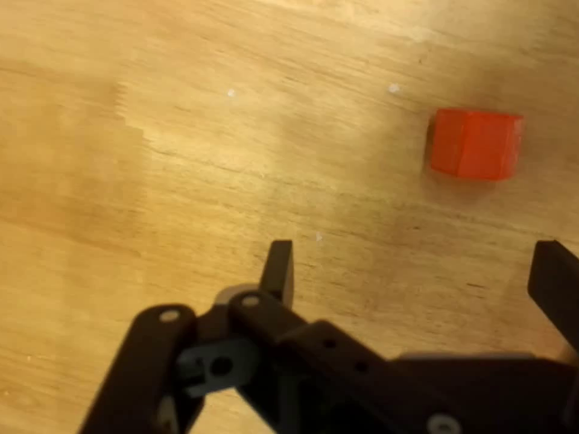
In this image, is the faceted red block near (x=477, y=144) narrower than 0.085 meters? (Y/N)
Y.

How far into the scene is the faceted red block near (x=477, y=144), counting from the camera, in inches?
7.5 inches.

